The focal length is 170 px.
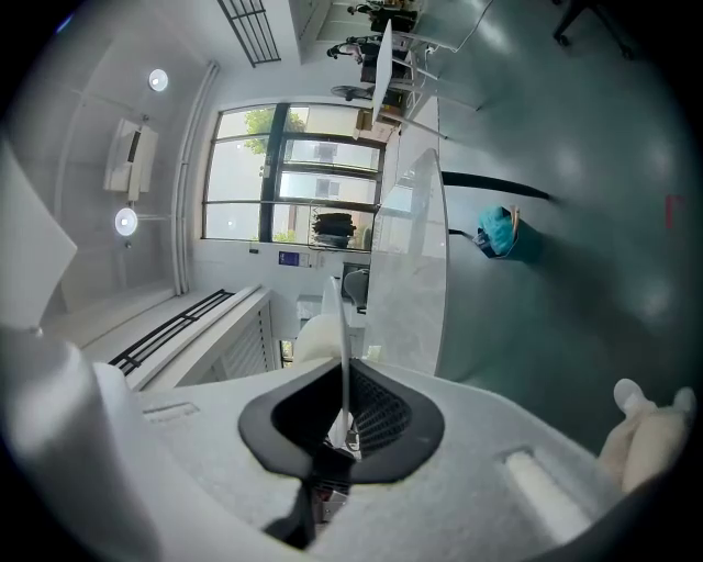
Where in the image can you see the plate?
[342,317]

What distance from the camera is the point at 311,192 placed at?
11.215 feet

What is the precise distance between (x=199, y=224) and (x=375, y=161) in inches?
178.69

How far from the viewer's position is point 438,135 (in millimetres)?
1239

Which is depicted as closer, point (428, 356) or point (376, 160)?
point (428, 356)

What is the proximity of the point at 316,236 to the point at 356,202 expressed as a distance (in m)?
1.22

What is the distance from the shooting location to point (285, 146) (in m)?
3.06

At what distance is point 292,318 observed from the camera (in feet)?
12.64

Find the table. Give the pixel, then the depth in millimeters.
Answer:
(412,274), 448 millimeters

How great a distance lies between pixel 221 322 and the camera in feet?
6.83

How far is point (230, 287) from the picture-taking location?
11.707ft

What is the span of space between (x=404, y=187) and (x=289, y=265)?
3.34 metres

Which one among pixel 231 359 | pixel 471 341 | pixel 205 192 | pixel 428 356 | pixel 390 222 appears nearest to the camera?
pixel 428 356

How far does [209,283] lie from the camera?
351.2 cm

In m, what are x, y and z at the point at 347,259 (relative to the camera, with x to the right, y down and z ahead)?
(-0.017, -0.422, 3.553)

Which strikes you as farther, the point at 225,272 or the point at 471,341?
the point at 225,272

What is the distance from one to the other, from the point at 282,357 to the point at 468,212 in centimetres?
520.8

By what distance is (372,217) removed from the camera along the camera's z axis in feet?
11.97

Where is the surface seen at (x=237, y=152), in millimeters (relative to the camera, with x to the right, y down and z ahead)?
(-2651, -3055, 2965)
